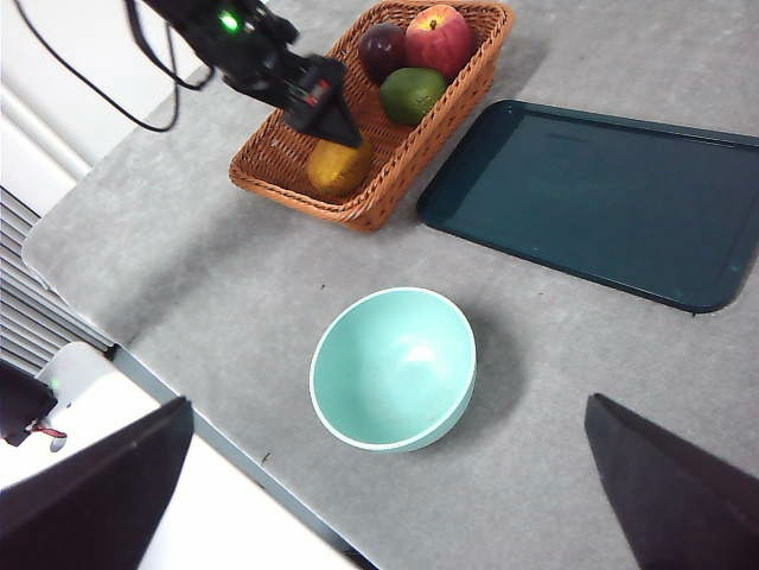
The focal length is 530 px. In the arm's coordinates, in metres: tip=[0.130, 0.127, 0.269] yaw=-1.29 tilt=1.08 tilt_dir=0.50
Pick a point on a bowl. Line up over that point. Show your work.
Bowl: at (394, 369)
Where the gripper would land: below the image
Offset right in the image ≈ -0.092 m
Offset up in the image ≈ 0.151 m
Image right, in the arm's axes = (cos(yaw), sin(yaw)) = (cos(-1.29), sin(-1.29)) = (0.277, -0.961)
Image up, in the arm's axes = (-sin(yaw), cos(yaw)) = (0.961, 0.277)
Move = offset right × image right + offset up × image up = -0.092 × (0.277, -0.961) + 0.151 × (0.961, 0.277) = (0.120, 0.130) m
Goal = tip + move = (0.130, 0.127) + (0.120, 0.130) = (0.250, 0.257) m
Distance to move = √(0.120² + 0.130²) = 0.177 m
Lined up before the move (within 0.02 m)? 0.177 ≥ 0.02, so no
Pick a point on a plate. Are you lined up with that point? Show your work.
Plate: at (593, 202)
Where the gripper would land: below the image
Offset right in the image ≈ 0.084 m
Offset up in the image ≈ 0.272 m
Image right, in the arm's axes = (cos(yaw), sin(yaw)) = (cos(-1.29), sin(-1.29)) = (0.277, -0.961)
Image up, in the arm's axes = (-sin(yaw), cos(yaw)) = (0.961, 0.277)
Move = offset right × image right + offset up × image up = 0.084 × (0.277, -0.961) + 0.272 × (0.961, 0.277) = (0.285, -0.005) m
Goal = tip + move = (0.130, 0.127) + (0.285, -0.005) = (0.415, 0.122) m
Distance to move = √(0.285² + (-0.005)²) = 0.285 m
Lined up (within 0.02 m)? 0.285 ≥ 0.02, so no
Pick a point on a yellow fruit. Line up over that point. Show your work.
Yellow fruit: at (338, 166)
Where the gripper would land: below the image
Offset right in the image ≈ -0.128 m
Offset up in the image ≈ 0.348 m
Image right, in the arm's axes = (cos(yaw), sin(yaw)) = (cos(-1.29), sin(-1.29)) = (0.277, -0.961)
Image up, in the arm's axes = (-sin(yaw), cos(yaw)) = (0.961, 0.277)
Move = offset right × image right + offset up × image up = -0.128 × (0.277, -0.961) + 0.348 × (0.961, 0.277) = (0.299, 0.219) m
Goal = tip + move = (0.130, 0.127) + (0.299, 0.219) = (0.429, 0.346) m
Distance to move = √(0.299² + 0.219²) = 0.371 m
Lined up before the move (within 0.02 m)? 0.371 ≥ 0.02, so no
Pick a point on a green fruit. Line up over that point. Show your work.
Green fruit: at (414, 94)
Where the gripper would land: below the image
Offset right in the image ≈ -0.045 m
Offset up in the image ≈ 0.406 m
Image right, in the arm's axes = (cos(yaw), sin(yaw)) = (cos(-1.29), sin(-1.29)) = (0.277, -0.961)
Image up, in the arm's axes = (-sin(yaw), cos(yaw)) = (0.961, 0.277)
Move = offset right × image right + offset up × image up = -0.045 × (0.277, -0.961) + 0.406 × (0.961, 0.277) = (0.378, 0.156) m
Goal = tip + move = (0.130, 0.127) + (0.378, 0.156) = (0.508, 0.283) m
Distance to move = √(0.378² + 0.156²) = 0.409 m
Lined up before the move (within 0.02 m)? 0.409 ≥ 0.02, so no
